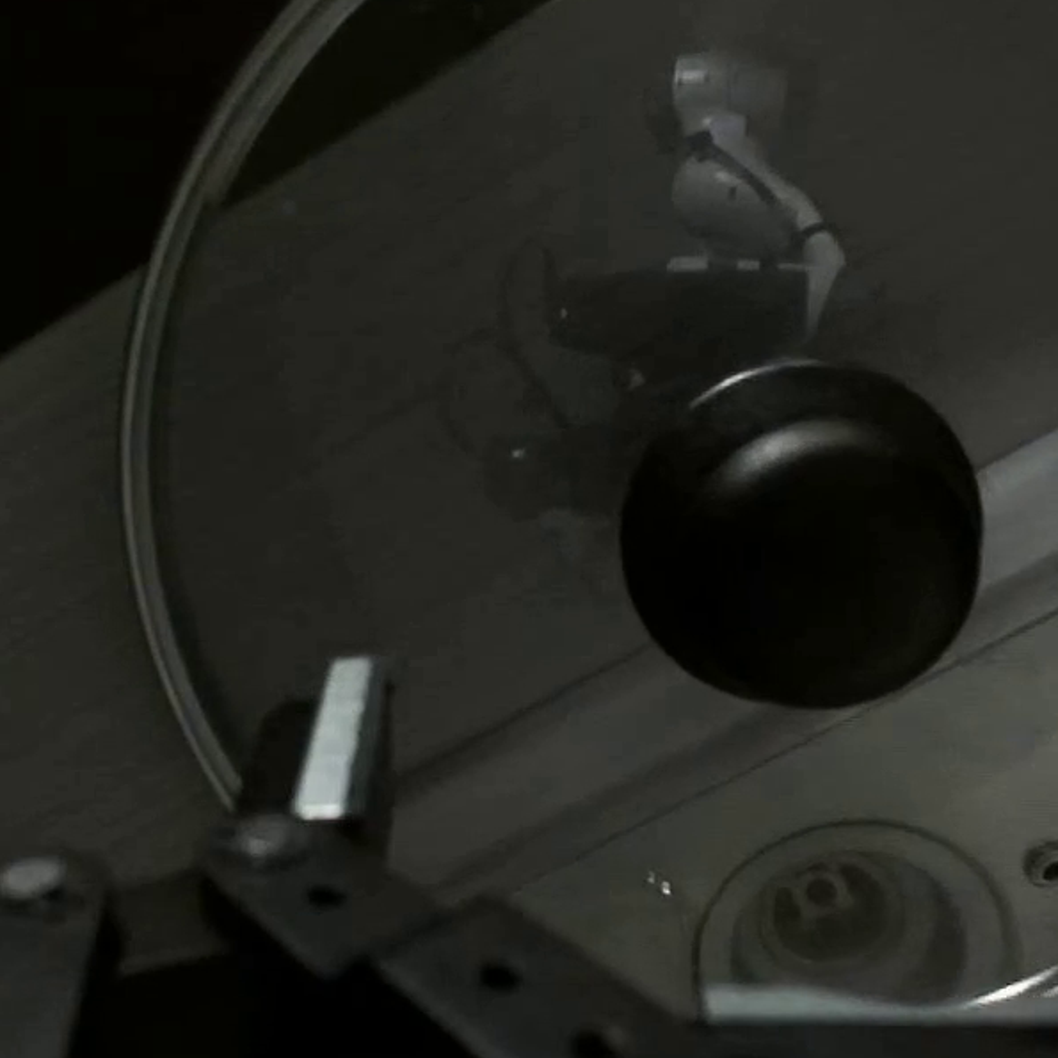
Give me the width of the dark round knob at (799, 514), please. I need it in inches.
Answer:
2.1 in
